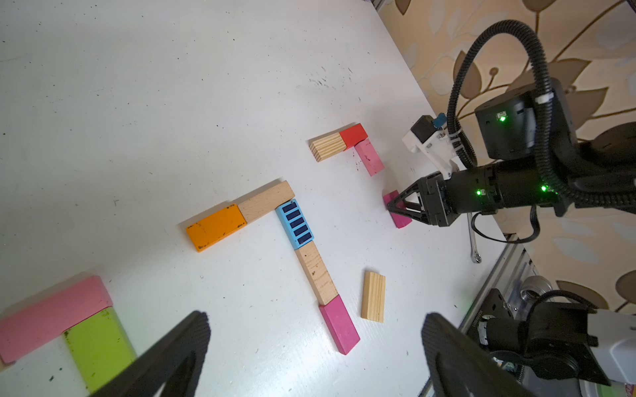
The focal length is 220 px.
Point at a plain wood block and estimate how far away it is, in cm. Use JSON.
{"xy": [263, 203], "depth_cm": 28.2}
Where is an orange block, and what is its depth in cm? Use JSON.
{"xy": [226, 221], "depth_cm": 25.4}
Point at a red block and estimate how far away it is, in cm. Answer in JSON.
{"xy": [354, 134], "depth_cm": 39.7}
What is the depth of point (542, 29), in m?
0.442
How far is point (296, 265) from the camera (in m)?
0.289
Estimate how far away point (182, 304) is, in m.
0.224
